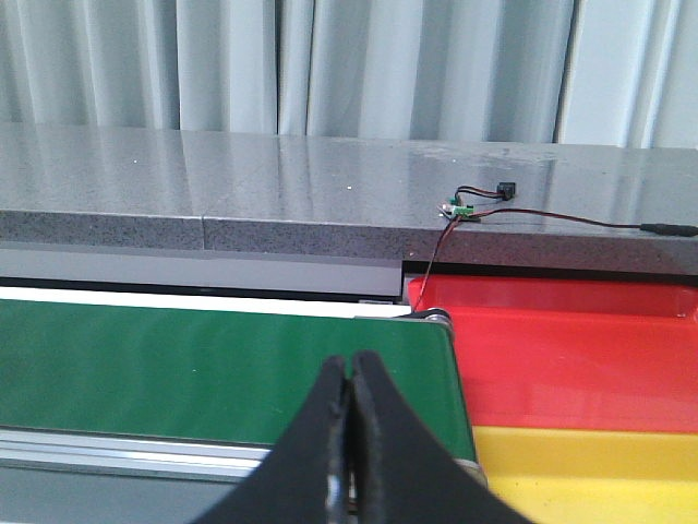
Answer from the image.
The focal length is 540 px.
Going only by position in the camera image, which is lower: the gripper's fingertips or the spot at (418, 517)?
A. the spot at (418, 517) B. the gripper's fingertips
A. the spot at (418, 517)

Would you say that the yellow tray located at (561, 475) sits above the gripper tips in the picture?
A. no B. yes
A. no

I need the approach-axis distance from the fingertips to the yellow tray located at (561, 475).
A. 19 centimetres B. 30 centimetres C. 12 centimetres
A. 19 centimetres

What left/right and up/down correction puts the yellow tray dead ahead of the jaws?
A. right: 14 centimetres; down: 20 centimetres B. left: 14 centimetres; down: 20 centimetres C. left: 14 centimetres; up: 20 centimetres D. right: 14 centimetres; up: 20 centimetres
A. right: 14 centimetres; down: 20 centimetres

